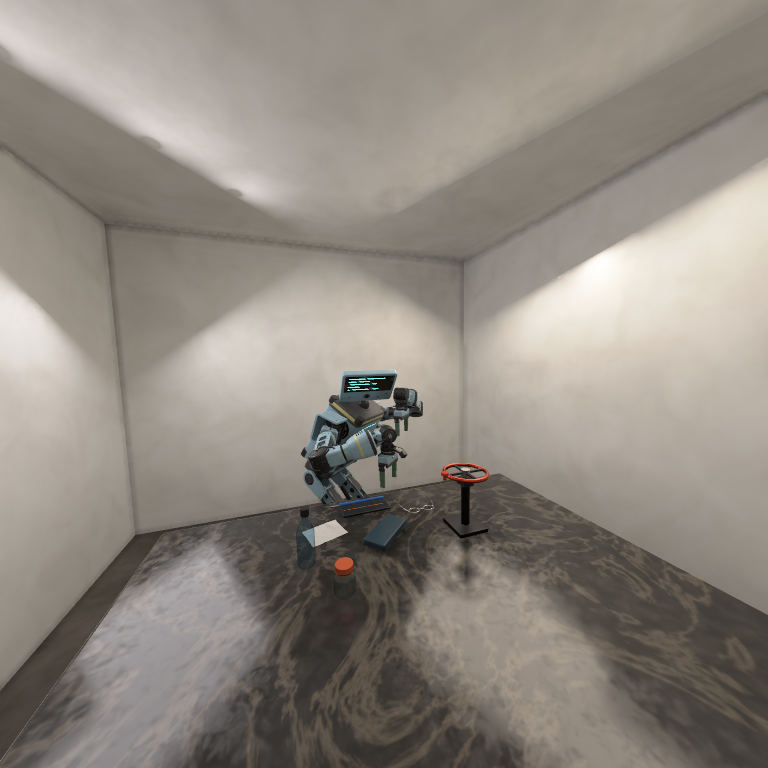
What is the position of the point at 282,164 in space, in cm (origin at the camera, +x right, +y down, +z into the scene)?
(-55.4, -119.8, 156.0)

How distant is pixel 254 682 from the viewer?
0.619m

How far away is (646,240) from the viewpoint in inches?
62.84

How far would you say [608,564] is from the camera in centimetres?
94.8

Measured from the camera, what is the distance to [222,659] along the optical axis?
66.8 centimetres

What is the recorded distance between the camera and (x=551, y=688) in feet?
1.960

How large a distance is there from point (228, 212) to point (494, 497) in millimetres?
2527

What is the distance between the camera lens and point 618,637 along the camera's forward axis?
70.3 centimetres

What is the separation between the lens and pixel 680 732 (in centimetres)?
52.4

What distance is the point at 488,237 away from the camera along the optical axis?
2.562 meters

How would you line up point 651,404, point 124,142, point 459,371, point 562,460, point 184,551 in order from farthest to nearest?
point 459,371 → point 562,460 → point 651,404 → point 124,142 → point 184,551

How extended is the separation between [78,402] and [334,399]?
1673mm

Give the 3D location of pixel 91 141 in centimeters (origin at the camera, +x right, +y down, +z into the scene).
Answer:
(-140.7, -116.6, 137.4)

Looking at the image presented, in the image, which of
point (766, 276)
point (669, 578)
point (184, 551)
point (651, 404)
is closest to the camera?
point (669, 578)

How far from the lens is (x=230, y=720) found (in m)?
0.554

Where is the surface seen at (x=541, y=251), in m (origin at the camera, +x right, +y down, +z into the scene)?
(1.236, -1.040, 2.243)

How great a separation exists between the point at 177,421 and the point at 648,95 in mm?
3463

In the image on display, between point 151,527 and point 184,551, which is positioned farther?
point 151,527

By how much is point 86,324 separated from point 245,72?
1.886 meters

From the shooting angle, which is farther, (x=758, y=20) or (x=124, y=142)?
(x=124, y=142)

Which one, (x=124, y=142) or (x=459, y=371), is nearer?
(x=124, y=142)

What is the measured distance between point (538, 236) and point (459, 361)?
1.412 m

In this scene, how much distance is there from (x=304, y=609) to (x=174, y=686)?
294 mm
